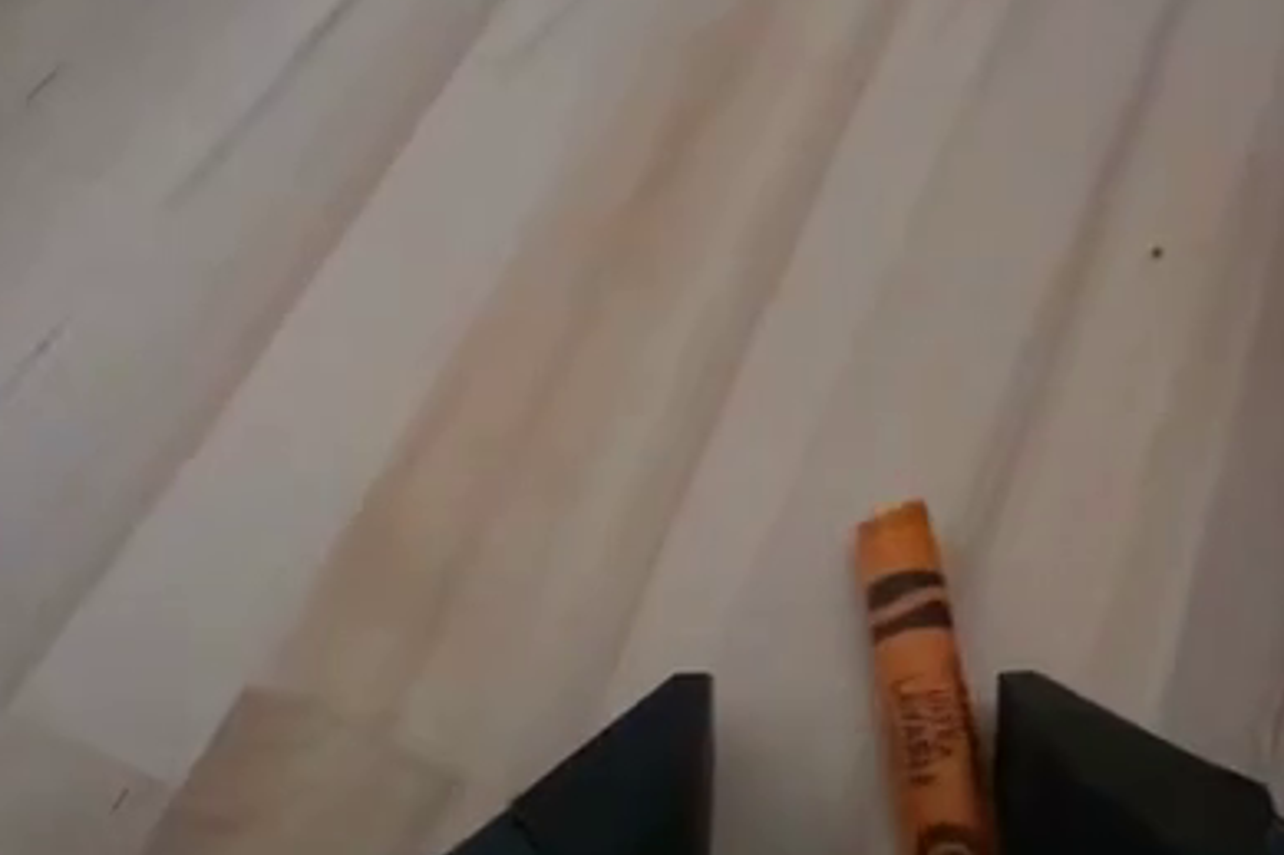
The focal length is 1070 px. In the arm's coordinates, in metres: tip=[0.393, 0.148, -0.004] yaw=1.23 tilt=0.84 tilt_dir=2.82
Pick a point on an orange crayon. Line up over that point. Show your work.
Orange crayon: at (925, 718)
Spot straight below the gripper: (875, 730)
Gap right in the picture ≈ 0.004 m
Gap up in the picture ≈ -0.001 m
Picture right, in the arm's axes = (cos(yaw), sin(yaw)) = (cos(1.23), sin(1.23)) = (0.334, 0.942)
Picture up, in the arm's axes = (-sin(yaw), cos(yaw)) = (-0.942, 0.334)
Move = gap right × picture right + gap up × picture up = 0.004 × (0.334, 0.942) + (-0.001) × (-0.942, 0.334) = (0.002, 0.003) m
Goal = tip + move = (0.393, 0.148) + (0.002, 0.003) = (0.395, 0.151) m
Length of the move = √(0.002² + 0.003²) = 0.004 m
Lined up before the move (within 0.02 m)? 0.004 < 0.02, so yes
